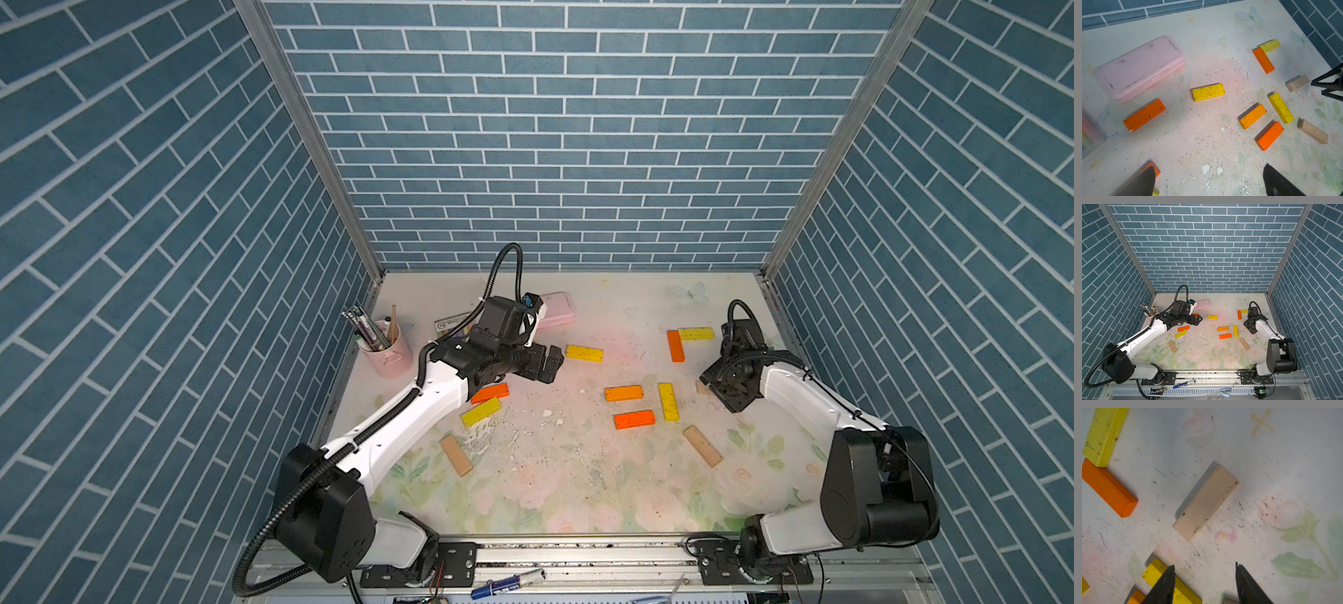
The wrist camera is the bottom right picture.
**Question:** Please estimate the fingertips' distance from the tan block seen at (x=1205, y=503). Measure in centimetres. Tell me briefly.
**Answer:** The tan block seen at (x=1205, y=503) sits 6.3 cm from the gripper's fingertips.

